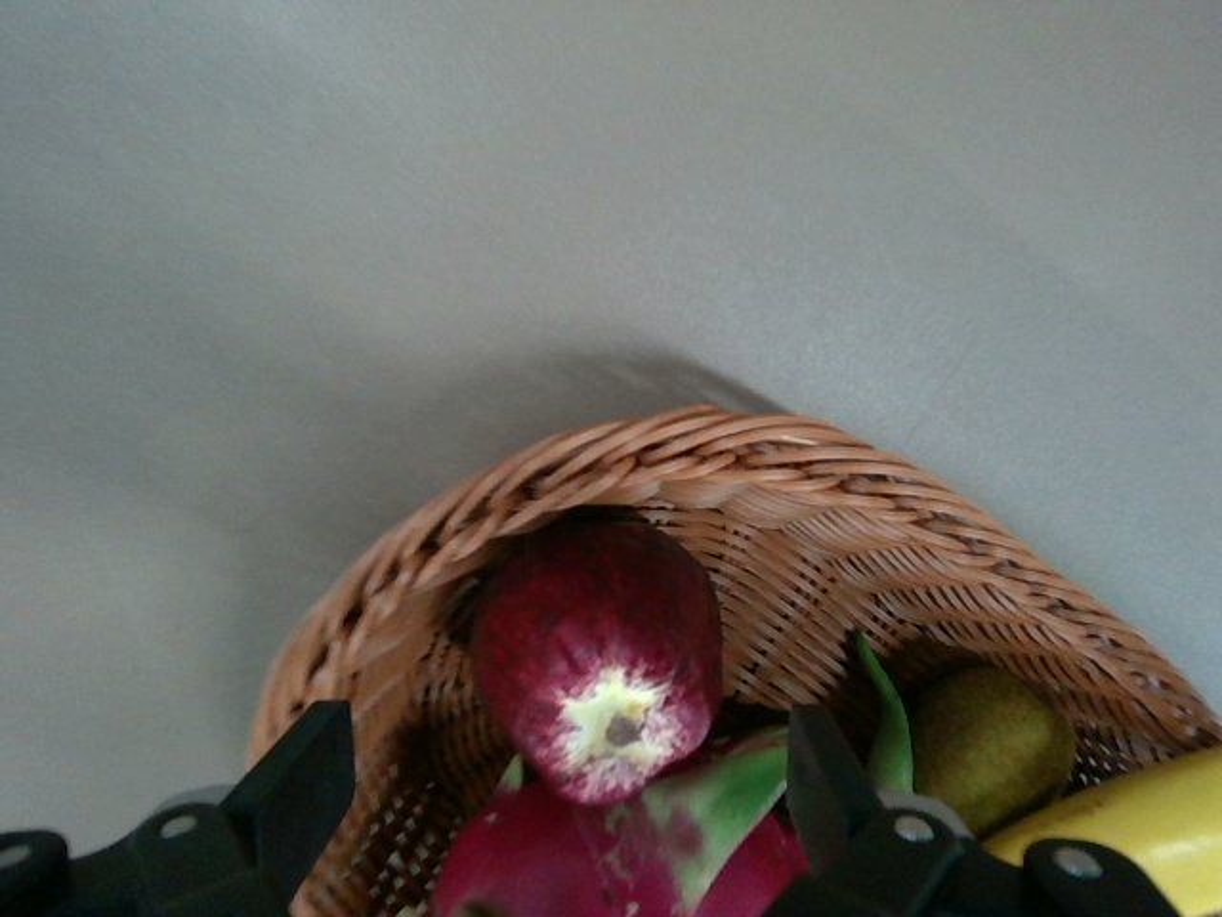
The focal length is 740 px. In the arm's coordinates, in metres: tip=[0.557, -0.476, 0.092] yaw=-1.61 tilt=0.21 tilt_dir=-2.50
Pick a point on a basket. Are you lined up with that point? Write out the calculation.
Basket: at (821, 535)
Spot straight below the gripper: (566, 710)
Gap right in the image ≈ 0.086 m
Gap up in the image ≈ 0.019 m
Image right, in the arm's axes = (cos(yaw), sin(yaw)) = (cos(-1.61), sin(-1.61)) = (-0.039, -0.999)
Image up, in the arm's axes = (-sin(yaw), cos(yaw)) = (0.999, -0.039)
Move = gap right × image right + gap up × image up = 0.086 × (-0.039, -0.999) + 0.019 × (0.999, -0.039) = (0.016, -0.087) m
Target = tip + move = (0.557, -0.476) + (0.016, -0.087) = (0.573, -0.563) m
Distance to move = √(0.016² + (-0.087)²) = 0.088 m
Lined up (within 0.02 m)? 0.088 ≥ 0.02, so no
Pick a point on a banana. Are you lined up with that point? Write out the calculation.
Banana: at (1156, 812)
Spot straight below the gripper: (566, 710)
Gap right in the image ≈ 0.173 m
Gap up in the image ≈ -0.056 m
Image right, in the arm's axes = (cos(yaw), sin(yaw)) = (cos(-1.61), sin(-1.61)) = (-0.039, -0.999)
Image up, in the arm's axes = (-sin(yaw), cos(yaw)) = (0.999, -0.039)
Move = gap right × image right + gap up × image up = 0.173 × (-0.039, -0.999) + (-0.056) × (0.999, -0.039) = (-0.063, -0.171) m
Target = tip + move = (0.557, -0.476) + (-0.063, -0.171) = (0.494, -0.647) m
Distance to move = √((-0.063)² + (-0.171)²) = 0.182 m
Lined up (within 0.02 m)? 0.182 ≥ 0.02, so no
